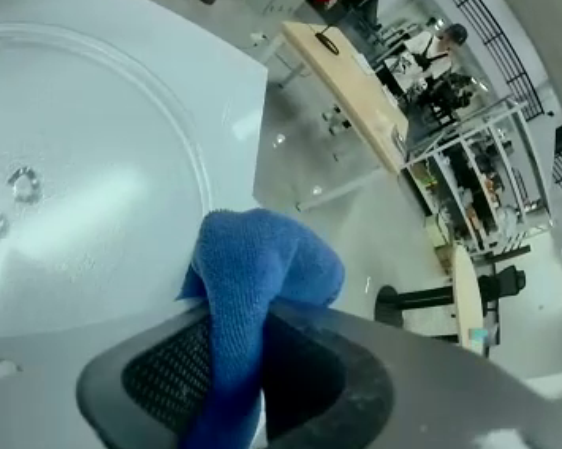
How much more distant from the viewpoint is the surface at (418,220) than the surface at (375,117) (feet)? A rough figure will do. Digits only.
6

The surface at (290,125) or the surface at (366,190): which one is farther away from the camera?
surface at (366,190)

Calculate the distance from the surface at (290,125) to the surface at (366,190). I need it in feet. A rough figure will do. Digits only.
3

